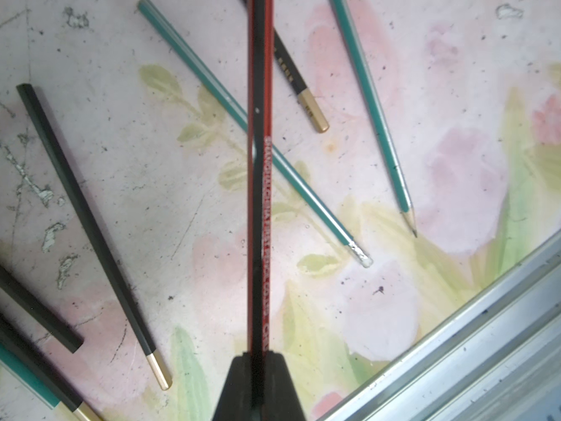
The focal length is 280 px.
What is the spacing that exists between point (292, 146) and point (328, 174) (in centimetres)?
2.7

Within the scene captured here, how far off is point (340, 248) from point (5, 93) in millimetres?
206

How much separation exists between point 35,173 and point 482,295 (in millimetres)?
288

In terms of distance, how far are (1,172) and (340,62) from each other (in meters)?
0.200

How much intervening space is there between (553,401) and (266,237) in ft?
0.901

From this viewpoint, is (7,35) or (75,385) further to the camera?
(75,385)

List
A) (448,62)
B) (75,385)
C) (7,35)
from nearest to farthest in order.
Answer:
(7,35), (75,385), (448,62)

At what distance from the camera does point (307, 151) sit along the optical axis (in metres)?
0.173

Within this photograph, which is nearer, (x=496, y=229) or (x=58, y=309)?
(x=58, y=309)

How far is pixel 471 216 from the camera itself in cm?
19.8

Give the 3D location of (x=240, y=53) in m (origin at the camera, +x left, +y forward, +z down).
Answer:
(0.023, 0.160, -0.083)

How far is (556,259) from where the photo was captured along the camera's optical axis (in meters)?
0.212

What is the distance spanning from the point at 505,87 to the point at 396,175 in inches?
3.55

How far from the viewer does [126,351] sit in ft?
0.540

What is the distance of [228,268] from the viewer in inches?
6.73

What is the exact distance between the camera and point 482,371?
211 millimetres

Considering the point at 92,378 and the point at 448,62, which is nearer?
the point at 92,378

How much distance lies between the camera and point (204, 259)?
168 millimetres

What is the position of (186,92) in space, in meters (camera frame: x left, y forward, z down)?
(0.053, 0.157, -0.063)

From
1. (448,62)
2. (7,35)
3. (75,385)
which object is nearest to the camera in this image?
(7,35)

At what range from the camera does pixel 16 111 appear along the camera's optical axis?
141 millimetres

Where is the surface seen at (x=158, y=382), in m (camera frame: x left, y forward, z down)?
(0.075, 0.167, 0.098)

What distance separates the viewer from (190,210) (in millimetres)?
164
